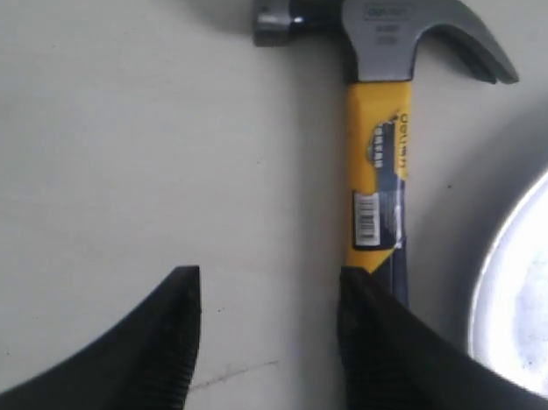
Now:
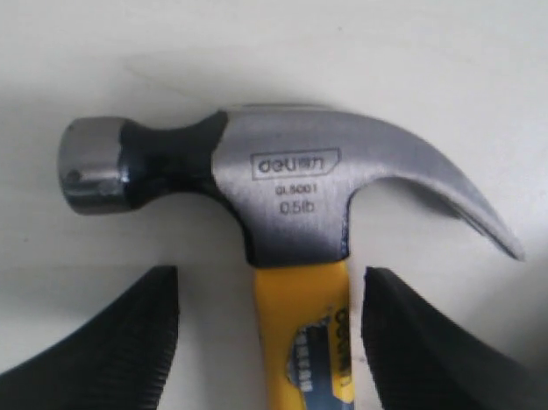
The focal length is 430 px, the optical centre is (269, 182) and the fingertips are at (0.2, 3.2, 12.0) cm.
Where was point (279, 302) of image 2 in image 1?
[367, 106]
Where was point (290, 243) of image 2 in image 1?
[380, 64]
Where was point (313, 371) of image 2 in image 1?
[384, 154]
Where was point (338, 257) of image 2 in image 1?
[407, 77]
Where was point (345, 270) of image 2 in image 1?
[408, 88]
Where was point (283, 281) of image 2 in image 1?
[372, 92]
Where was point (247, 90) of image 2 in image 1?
out of view
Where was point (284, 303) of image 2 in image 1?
[370, 106]
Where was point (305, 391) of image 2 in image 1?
[377, 167]
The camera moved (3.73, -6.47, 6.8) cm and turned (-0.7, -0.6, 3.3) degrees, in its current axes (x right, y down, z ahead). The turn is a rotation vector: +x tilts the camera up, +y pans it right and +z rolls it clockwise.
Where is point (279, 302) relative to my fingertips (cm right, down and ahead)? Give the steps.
Same point in image 1: (367, 106)
Lens distortion: small
Without the rotation = (367, 106) rotated by (0.7, 0.6, -3.3) degrees = (367, 95)
Parallax in y = 95 − 302 = -207 px
Pixels from centre = 95 − 182 = -87 px
Depth = (focal length × move down − pixels from centre × move ahead) / parallax = (430 × (-6.47) − (-87) × 6.8) / (-207) = (-2782.1 − (-591.6)) / (-207) = -2190.5 / (-207) = 10.6 cm
Right of the camera = (x − centre x) × depth / focal length = (279 − 269) × 10.6 / 430 = 0.2 cm
Down from the camera = (y − centre y) × depth / focal length = (302 − 182) × 10.6 / 430 = 3.0 cm
Offset = (right, down, depth) − fingertips = (0.2, 3.0, 10.6) − (0.2, 3.2, 12.0) = (0.0, -0.2, -1.4) cm
Is that point where the fingertips would close? yes
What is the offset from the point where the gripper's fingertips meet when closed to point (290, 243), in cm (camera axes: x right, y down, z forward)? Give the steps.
Same point in image 1: (380, 64)
Lens distortion: small
Without the rotation = (380, 64) rotated by (0.7, 0.6, -3.3) degrees = (378, 52)
Parallax in y = 52 − 243 = -191 px
Pixels from centre = 52 − 182 = -130 px
Depth = (focal length × move down − pixels from centre × move ahead) / parallax = (430 × (-6.47) − (-130) × 6.8) / (-191) = (-2782.1 − (-884)) / (-191) = -1898.1 / (-191) = 9.9 cm
Right of the camera = (x − centre x) × depth / focal length = (290 − 269) × 9.9 / 430 = 0.5 cm
Down from the camera = (y − centre y) × depth / focal length = (243 − 182) × 9.9 / 430 = 1.4 cm
Offset = (right, down, depth) − fingertips = (0.5, 1.4, 9.9) − (0.2, 3.2, 12.0) = (0.3, -1.8, -2.1) cm
Is that point where the fingertips would close? no
